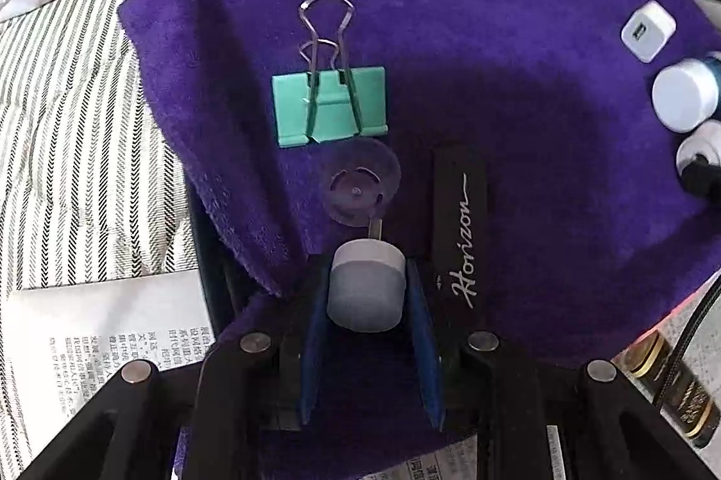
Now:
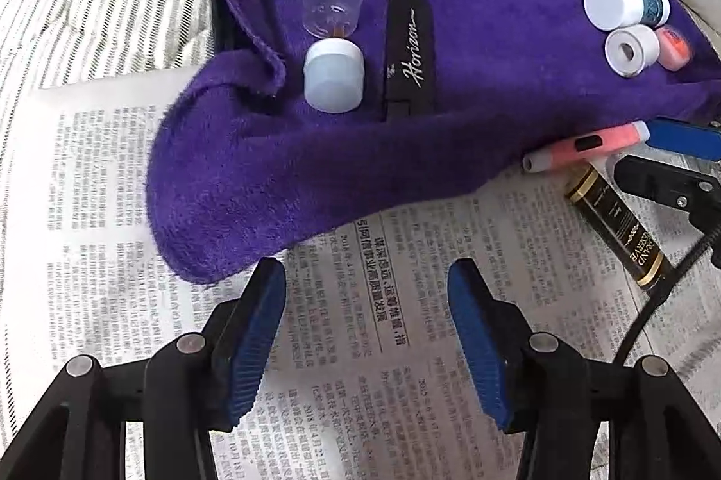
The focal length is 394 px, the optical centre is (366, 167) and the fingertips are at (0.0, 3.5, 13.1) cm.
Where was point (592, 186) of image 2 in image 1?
[656, 358]
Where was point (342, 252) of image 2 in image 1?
out of view
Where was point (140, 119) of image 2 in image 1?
[142, 350]
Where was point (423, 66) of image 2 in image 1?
[476, 267]
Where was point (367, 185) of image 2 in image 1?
[414, 440]
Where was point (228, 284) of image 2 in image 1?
out of view
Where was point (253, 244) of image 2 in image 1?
out of view
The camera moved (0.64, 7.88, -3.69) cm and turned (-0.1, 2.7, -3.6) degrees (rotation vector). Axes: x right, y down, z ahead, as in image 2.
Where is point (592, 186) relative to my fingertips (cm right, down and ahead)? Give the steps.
In image 1: (656, 358)
Lens distortion: too large to triangulate
Depth ≈ 16.0 cm
Right of the camera ≈ 10.4 cm
Down from the camera ≈ 0.9 cm
Offset = (right, down, depth) - fingertips = (10.4, 0.9, 16.0) - (0.0, 3.5, 13.1) = (10.4, -2.6, 2.9) cm
Between the fingers? no
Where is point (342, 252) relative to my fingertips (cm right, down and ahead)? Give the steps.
In image 1: out of view, so can't triangulate
Depth ≈ 14.0 cm
Right of the camera = (x - centre x) * depth / focal length = (342 - 366) * 14.0 / 394 = -0.9 cm
Down from the camera = (y - centre y) * depth / focal length = (252 - 167) * 14.0 / 394 = 3.0 cm
Offset = (right, down, depth) - fingertips = (-0.9, 3.0, 14.0) - (0.0, 3.5, 13.1) = (-0.9, -0.5, 0.9) cm
Between the fingers? maybe
